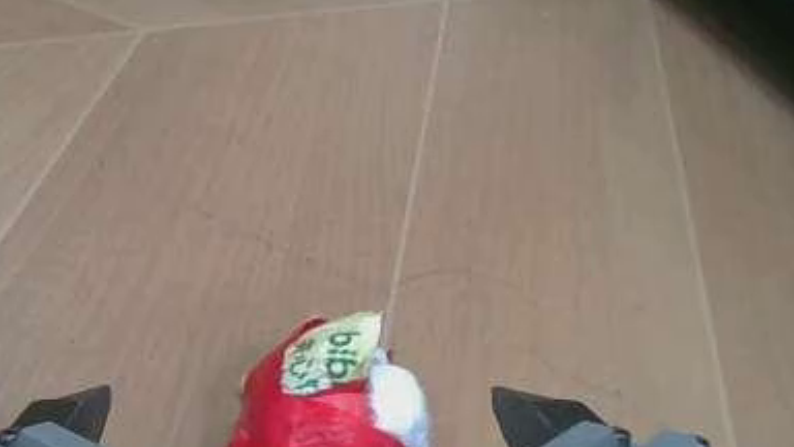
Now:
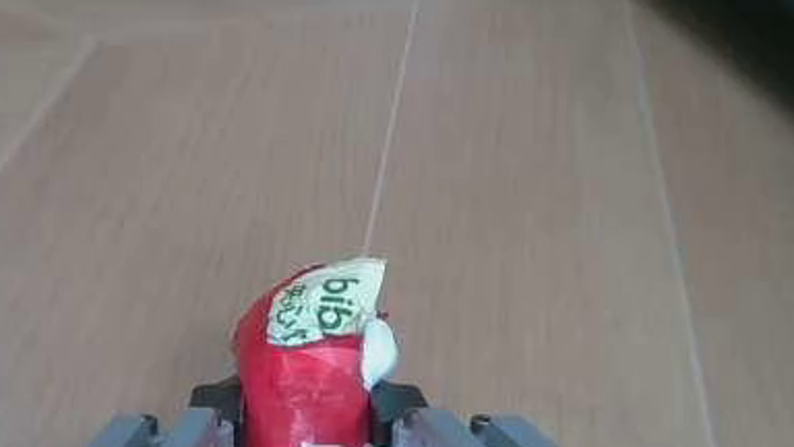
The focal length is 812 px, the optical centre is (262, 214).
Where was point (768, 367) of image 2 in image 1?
[781, 354]
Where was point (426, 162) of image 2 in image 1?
[459, 153]
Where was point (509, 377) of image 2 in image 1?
[539, 357]
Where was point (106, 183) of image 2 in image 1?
[160, 166]
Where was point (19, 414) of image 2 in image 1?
[90, 379]
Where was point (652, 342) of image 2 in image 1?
[672, 328]
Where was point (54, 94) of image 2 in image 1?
[109, 81]
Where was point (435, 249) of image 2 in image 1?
[468, 236]
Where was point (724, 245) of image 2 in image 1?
[741, 238]
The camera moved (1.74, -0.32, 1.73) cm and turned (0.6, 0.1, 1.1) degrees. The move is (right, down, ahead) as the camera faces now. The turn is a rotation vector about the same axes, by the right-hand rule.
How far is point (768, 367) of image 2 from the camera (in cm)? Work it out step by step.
Match in image 1: (781, 354)
Lens distortion: small
Corrected for the turn = (781, 354) rotated by (-0.6, -0.1, -1.1) degrees = (783, 353)
Shift in x = 783 - 768 = 15 px
Pixels from centre = 783 - 262 = 521 px
Depth = (focal length * move right - pixels from centre * move ahead) / shift = (812 * 1.74 - 521 * 1.73) / 15 = (1412.88 - 901.33) / 15 = 511.55 / 15 = 34.1 cm
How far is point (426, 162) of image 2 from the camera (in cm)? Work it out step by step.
Match in image 1: (459, 153)
Lens distortion: small
Corrected for the turn = (459, 153) rotated by (-0.6, -0.1, -1.1) degrees = (456, 158)
Shift in x = 456 - 426 = 30 px
Pixels from centre = 456 - 262 = 194 px
Depth = (focal length * move right - pixels from centre * move ahead) / shift = (812 * 1.74 - 194 * 1.73) / 30 = (1412.88 - 335.62) / 30 = 1077.26 / 30 = 35.9 cm
